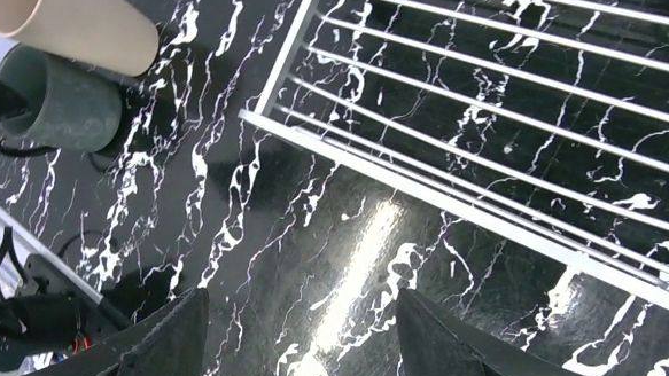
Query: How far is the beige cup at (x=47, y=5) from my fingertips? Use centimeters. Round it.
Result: 34 cm
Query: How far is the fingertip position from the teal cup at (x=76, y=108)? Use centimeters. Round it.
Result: 38 cm
